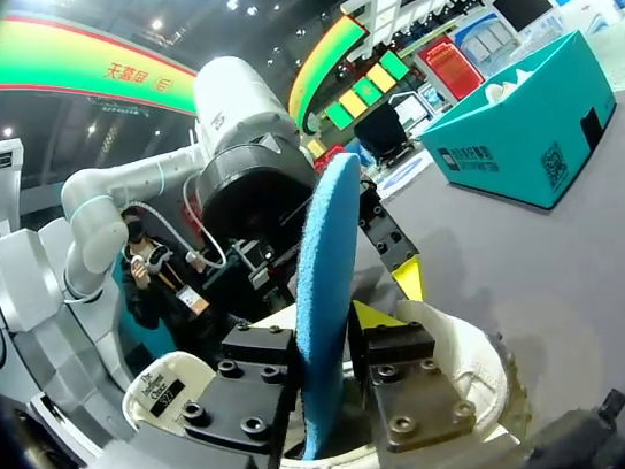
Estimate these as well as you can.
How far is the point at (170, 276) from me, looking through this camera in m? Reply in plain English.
Close to 1.23 m.
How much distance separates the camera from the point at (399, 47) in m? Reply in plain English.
5.96 m, roughly.
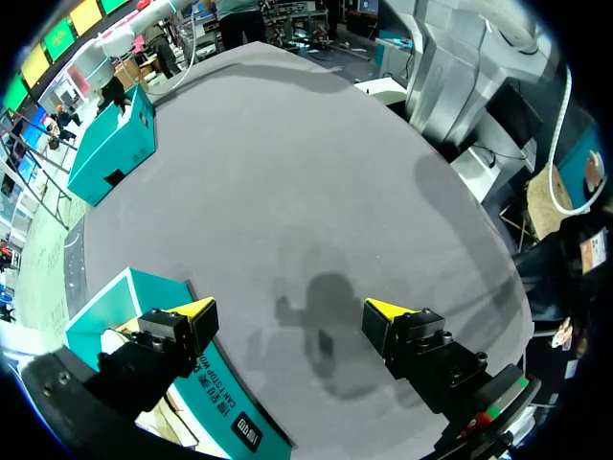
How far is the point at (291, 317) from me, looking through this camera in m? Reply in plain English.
Close to 0.29 m.
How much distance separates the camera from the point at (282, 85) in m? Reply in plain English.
0.50 m, roughly.
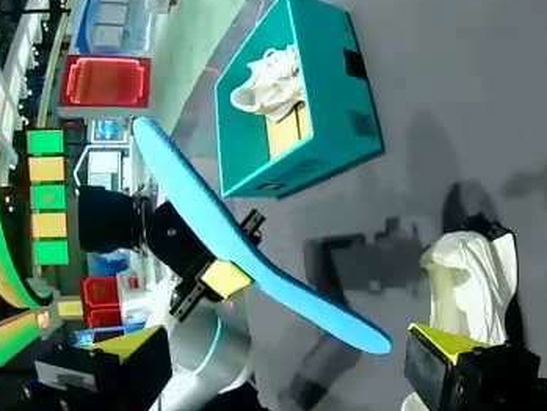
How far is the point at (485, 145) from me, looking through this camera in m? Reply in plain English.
Close to 0.35 m.
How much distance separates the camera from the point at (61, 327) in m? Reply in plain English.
6.63 m, roughly.
